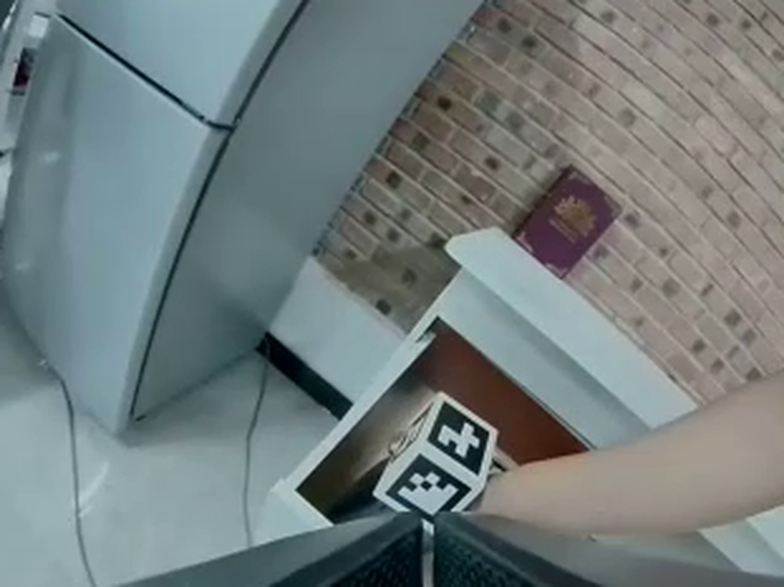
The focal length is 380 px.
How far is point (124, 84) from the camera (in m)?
0.393
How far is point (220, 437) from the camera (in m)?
0.844
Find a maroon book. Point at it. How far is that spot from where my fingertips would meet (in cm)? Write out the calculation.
Where the fingertips would meet: at (443, 503), depth: about 11.0 cm
Maroon book: at (576, 210), depth: about 81.5 cm
Ahead = object depth - fingertip depth = 81.5 - 11.0 = 70.5 cm
Right of the fingertips: about 35.5 cm
Down from the fingertips: about -32.3 cm
Distance = sqrt(ahead^2 + right^2 + down^2) = sqrt(70.5^2 + 35.5^2 + (-32.3)^2) = 85.3 cm
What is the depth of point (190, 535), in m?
0.641
